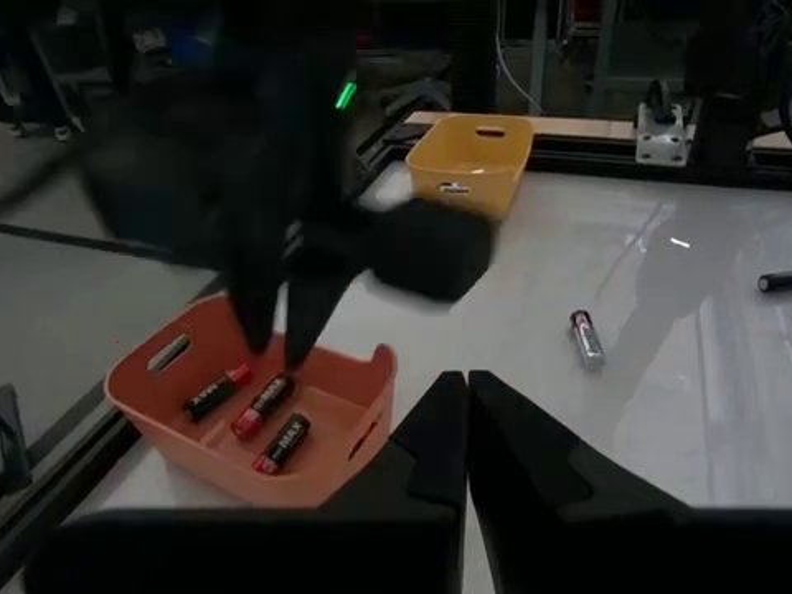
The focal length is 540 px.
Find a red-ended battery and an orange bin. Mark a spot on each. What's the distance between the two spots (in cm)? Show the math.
Red-ended battery: at (235, 380), depth ≈ 35.6 cm
Orange bin: at (183, 360), depth ≈ 34.2 cm
Gap across the image ≈ 3.2 cm
Depth gap = 35.6 - 34.2 = 1.4 cm
Distance = √(gap across the image² + depth gap²) = √(3.2² + 1.4²) = 3.5 cm
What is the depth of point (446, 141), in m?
0.60
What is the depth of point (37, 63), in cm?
304.9
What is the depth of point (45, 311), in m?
1.93
